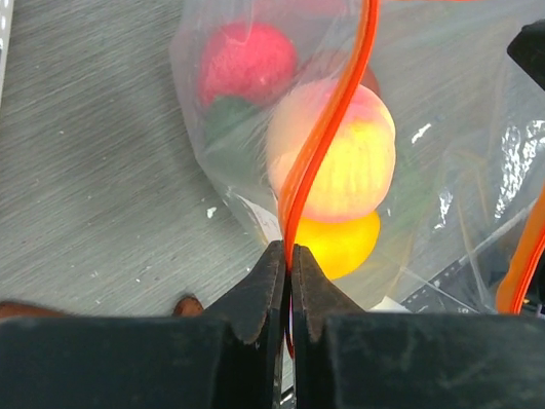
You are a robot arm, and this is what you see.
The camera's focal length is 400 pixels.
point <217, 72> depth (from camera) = 32.0 centimetres
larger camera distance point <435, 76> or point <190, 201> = Point <435, 76>
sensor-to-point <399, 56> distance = 40.9 centimetres
